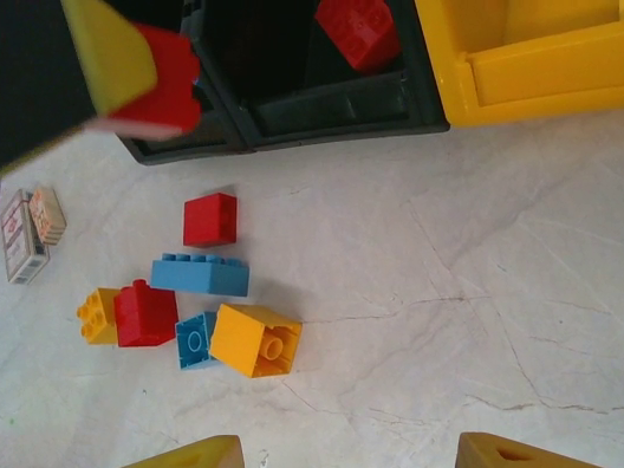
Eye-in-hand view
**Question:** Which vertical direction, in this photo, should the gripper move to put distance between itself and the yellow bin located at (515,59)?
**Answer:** down

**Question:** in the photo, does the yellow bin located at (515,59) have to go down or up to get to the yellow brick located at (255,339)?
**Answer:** down

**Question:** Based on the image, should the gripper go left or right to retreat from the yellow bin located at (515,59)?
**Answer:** left

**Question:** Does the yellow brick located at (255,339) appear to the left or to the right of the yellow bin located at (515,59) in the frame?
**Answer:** left

